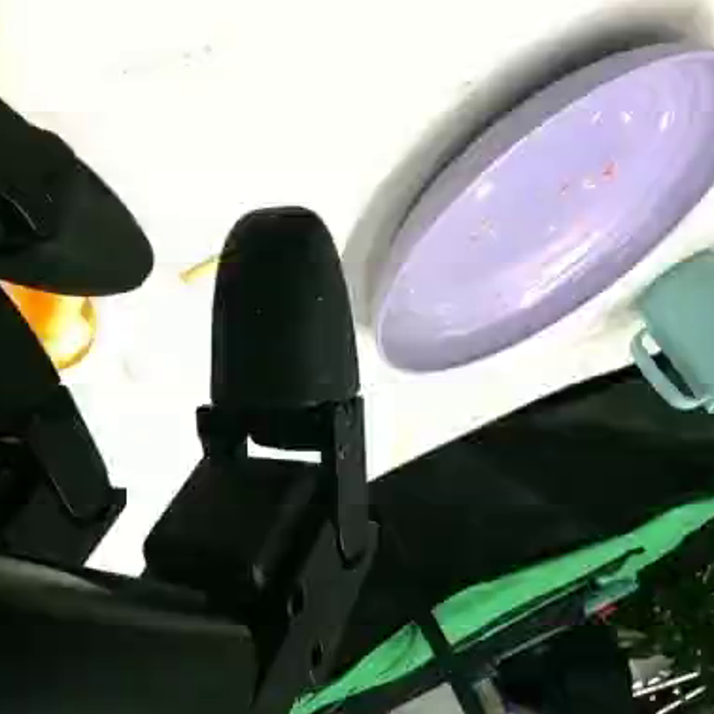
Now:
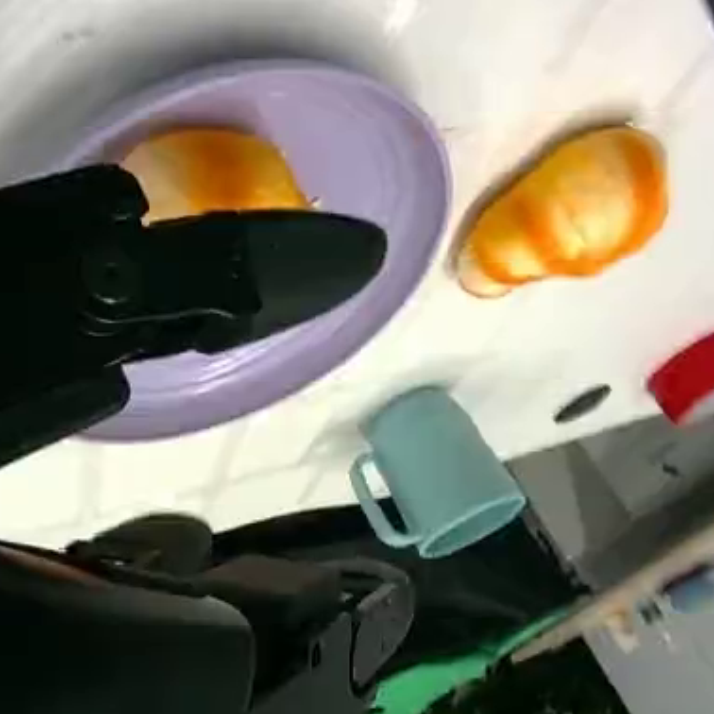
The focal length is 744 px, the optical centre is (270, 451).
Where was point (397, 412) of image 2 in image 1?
[673, 283]
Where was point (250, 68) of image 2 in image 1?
[601, 83]
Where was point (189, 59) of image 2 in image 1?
[537, 77]
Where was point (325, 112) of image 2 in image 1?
[642, 77]
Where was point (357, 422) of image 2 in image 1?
[632, 297]
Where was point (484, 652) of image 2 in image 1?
out of view
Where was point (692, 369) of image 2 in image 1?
out of view
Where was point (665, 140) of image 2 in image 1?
out of view
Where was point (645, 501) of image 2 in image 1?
out of view
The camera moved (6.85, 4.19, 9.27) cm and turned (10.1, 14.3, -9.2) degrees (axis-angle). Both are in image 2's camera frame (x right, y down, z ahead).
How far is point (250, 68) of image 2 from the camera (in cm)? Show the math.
Match in image 1: (601, 83)
Lens distortion: small
Corrected for the turn = (601, 83) rotated by (-10.1, -14.3, 9.2) degrees = (421, 291)
Shift in y = 291 − 68 = 223 px
Pixels from centre = 291 − 451 = -160 px
Depth = (focal length × move down − pixels from centre × move ahead) ÷ shift = (744 × 4.19 − (-160) × 9.27) ÷ 223 = (3117.36 − (-1483.2)) ÷ 223 = 4600.56 ÷ 223 = 20.6 cm
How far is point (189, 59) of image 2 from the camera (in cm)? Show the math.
Match in image 1: (537, 77)
Lens distortion: small
Corrected for the turn = (537, 77) rotated by (-10.1, -14.3, 9.2) degrees = (370, 273)
Shift in y = 273 − 59 = 214 px
Pixels from centre = 273 − 451 = -178 px
Depth = (focal length × move down − pixels from centre × move ahead) ÷ shift = (744 × 4.19 − (-178) × 9.27) ÷ 214 = (3117.36 − (-1650.06)) ÷ 214 = 4767.42 ÷ 214 = 22.3 cm
